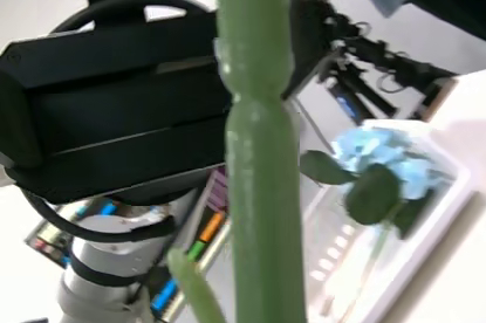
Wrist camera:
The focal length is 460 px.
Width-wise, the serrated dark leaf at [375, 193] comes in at 8.6 centimeters.
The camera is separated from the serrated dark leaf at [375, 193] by 65.3 centimeters.
